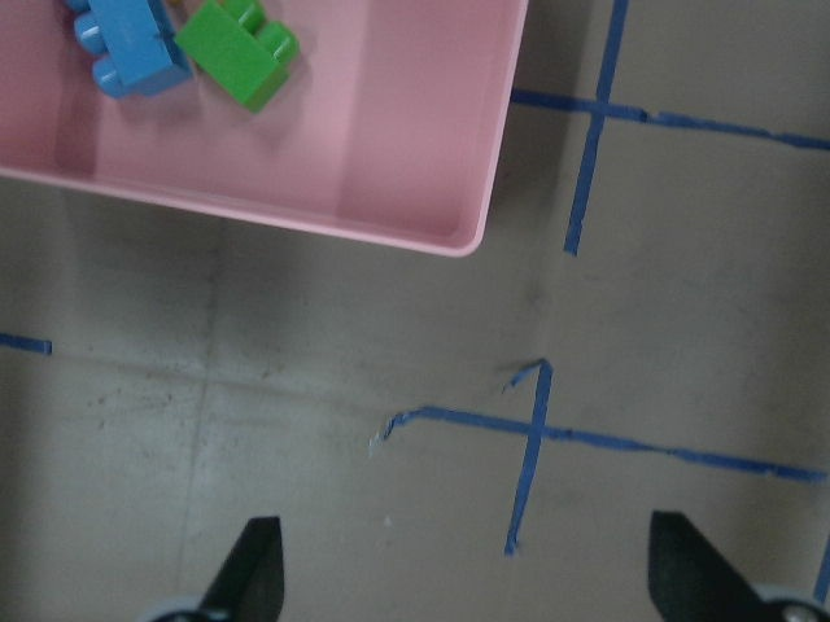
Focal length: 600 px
[request] Determine the axial distance between the fingertips and the green brick seen at (247, 51). (Unit: centimeters) Leave out the unit.
[reply] 25.6
[request] how much to nudge the hand left or right for the shallow pink plastic box seen at (376, 143)
(Unit: centimeters) Leave out the unit. Use signs: + is right.
[reply] -4.2
[request] Find the left/right offset of the green brick seen at (247, 51) relative to the tips of the gripper. (Unit: centimeters) Leave out the unit. Positive means right.
[reply] -12.4
[request] In gripper-forward terms, how far away is the shallow pink plastic box seen at (376, 143) from the tips in centimeters? Leave out the unit.
[reply] 28.9
